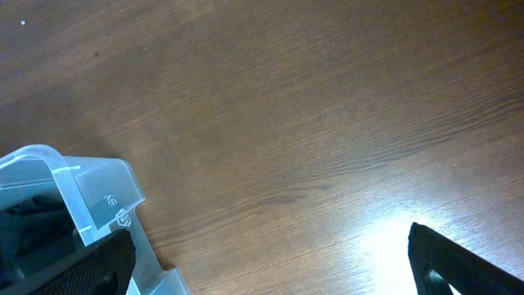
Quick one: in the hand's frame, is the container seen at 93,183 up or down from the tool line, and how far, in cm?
Move 7.4cm down.

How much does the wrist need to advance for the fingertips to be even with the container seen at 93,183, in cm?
Approximately 15.5cm.

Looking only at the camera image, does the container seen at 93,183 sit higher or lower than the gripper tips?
In the camera image, the container seen at 93,183 appears higher than the gripper tips.

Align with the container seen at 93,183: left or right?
I'd say left.

